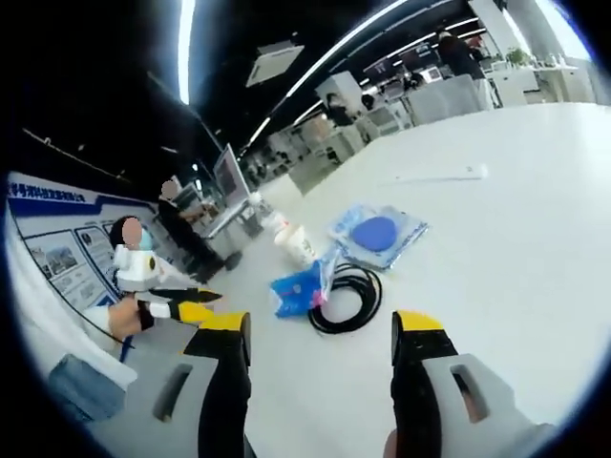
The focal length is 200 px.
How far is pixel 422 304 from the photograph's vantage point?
0.200 m

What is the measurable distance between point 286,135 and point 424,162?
484.4cm

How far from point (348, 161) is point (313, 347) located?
949 mm

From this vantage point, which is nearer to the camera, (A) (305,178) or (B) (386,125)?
(B) (386,125)

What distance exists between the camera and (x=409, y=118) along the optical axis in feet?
9.405

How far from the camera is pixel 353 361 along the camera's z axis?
0.615 ft

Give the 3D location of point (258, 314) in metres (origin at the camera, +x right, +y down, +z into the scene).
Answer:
(-0.120, 0.185, 0.364)

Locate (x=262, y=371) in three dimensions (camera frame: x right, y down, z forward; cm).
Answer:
(-8.3, 22.1, 23.0)

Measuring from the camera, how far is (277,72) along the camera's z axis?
296.5 cm

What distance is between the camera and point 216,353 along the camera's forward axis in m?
0.061

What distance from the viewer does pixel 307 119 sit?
4575mm

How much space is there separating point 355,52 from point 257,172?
12.800ft

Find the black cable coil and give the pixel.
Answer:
[346, 299]

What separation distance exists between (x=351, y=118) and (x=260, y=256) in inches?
139.69

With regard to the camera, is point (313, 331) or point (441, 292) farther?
point (313, 331)

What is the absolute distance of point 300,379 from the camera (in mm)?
195

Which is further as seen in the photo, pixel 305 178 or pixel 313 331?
pixel 305 178

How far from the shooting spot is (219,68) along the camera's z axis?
214.5cm
